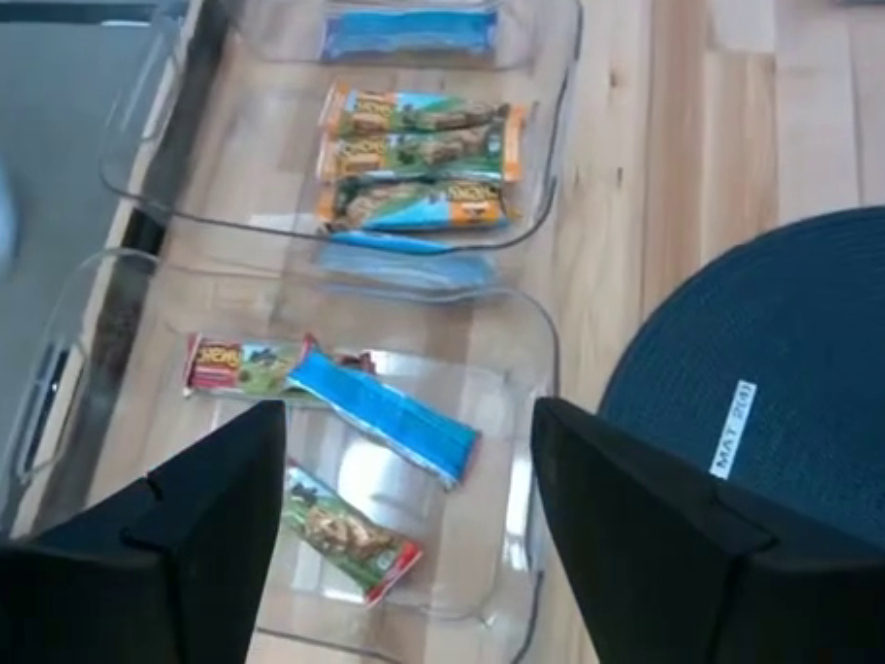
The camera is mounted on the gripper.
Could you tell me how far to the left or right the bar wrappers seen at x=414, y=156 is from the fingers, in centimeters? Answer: 2.7 centimeters right.
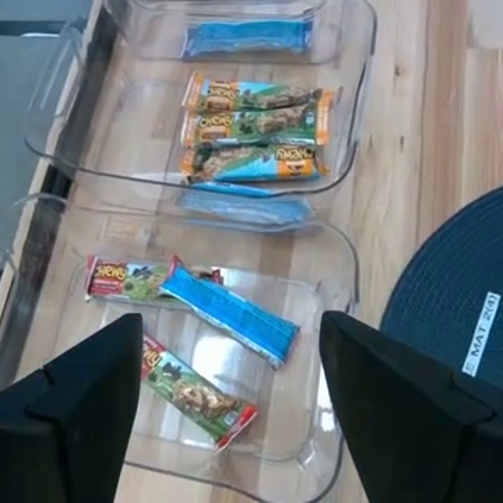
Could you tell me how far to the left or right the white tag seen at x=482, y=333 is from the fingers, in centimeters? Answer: 20.9 centimeters right.
